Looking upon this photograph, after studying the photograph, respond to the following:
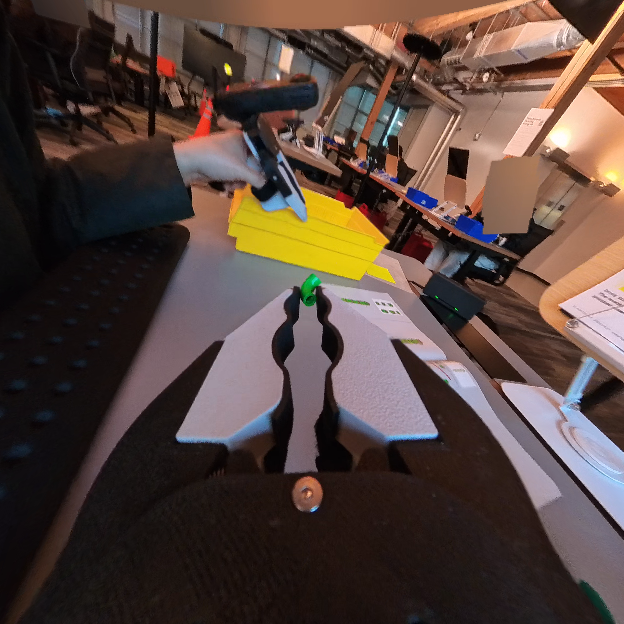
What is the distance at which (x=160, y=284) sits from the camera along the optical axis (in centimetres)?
30.7

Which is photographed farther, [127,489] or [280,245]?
[280,245]

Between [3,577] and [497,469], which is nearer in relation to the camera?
[497,469]

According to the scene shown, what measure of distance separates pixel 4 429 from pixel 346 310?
20.8 centimetres

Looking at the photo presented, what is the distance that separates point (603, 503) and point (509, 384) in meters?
0.17

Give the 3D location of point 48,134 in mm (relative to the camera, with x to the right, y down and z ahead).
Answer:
(-2451, -1658, 2439)

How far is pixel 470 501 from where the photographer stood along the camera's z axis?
0.172 feet

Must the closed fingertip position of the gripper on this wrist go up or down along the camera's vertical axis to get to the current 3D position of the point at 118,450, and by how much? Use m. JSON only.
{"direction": "down", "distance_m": 0.046}

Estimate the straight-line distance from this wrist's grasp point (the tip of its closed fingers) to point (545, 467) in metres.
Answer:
0.39

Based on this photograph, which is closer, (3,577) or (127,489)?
(127,489)

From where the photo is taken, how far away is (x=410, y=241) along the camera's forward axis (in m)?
3.52

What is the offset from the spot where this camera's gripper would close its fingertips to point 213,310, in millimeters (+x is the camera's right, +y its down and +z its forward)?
(-122, 11, 175)

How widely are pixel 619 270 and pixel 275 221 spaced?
492mm

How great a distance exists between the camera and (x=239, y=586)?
40 mm

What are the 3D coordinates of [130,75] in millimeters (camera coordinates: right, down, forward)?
(-2693, -3513, 3885)

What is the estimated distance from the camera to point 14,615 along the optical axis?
0.12 meters

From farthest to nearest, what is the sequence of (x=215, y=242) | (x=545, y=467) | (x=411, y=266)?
(x=411, y=266)
(x=215, y=242)
(x=545, y=467)

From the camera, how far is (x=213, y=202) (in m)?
0.62

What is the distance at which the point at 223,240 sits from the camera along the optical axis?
1.609ft

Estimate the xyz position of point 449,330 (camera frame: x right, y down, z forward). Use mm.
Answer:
(287, 38, 546)

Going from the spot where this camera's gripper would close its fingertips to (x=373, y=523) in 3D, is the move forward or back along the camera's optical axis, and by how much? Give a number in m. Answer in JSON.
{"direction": "back", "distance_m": 0.107}

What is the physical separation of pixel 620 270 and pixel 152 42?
2.94 m

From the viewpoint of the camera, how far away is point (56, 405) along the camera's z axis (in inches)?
6.69

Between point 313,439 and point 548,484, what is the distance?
0.28 meters

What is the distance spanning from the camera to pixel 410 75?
2.66 metres

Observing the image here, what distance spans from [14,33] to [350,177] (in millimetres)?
3763

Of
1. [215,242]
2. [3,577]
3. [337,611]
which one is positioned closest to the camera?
[337,611]
